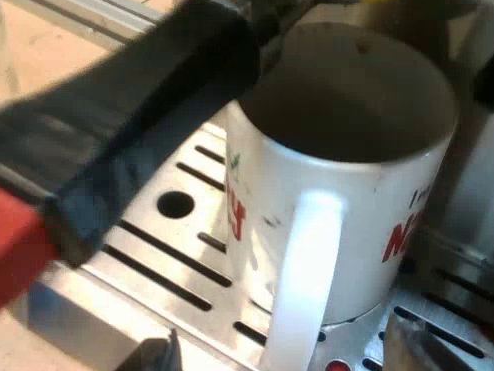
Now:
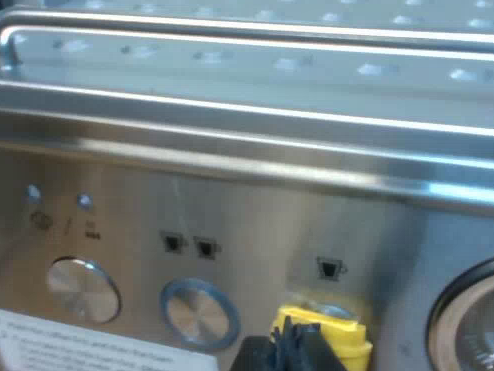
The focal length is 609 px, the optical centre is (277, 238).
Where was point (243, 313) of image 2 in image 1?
out of view
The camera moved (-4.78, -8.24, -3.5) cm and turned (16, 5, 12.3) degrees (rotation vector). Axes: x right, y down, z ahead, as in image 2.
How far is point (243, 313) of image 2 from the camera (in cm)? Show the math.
In image 1: out of view, so can't triangulate
Depth ≈ 13.9 cm
